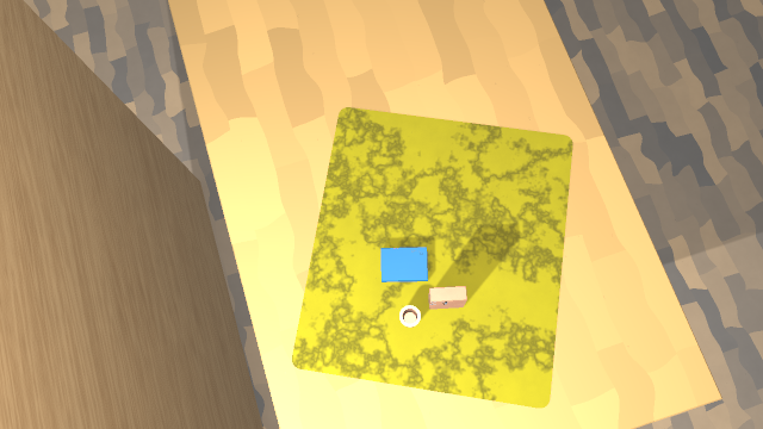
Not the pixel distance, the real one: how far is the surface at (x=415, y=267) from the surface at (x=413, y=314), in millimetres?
69 mm
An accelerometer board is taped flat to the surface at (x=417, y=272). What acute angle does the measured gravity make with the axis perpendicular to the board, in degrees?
0 deg
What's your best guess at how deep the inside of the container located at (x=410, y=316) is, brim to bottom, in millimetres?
26 mm
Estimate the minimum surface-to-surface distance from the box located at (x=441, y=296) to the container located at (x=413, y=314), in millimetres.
16 mm
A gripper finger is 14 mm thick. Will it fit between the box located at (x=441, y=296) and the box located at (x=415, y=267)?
yep
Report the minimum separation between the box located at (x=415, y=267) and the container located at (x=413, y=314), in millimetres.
41 mm
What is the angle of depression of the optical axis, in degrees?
74 deg
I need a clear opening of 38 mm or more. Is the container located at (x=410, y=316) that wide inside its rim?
nope
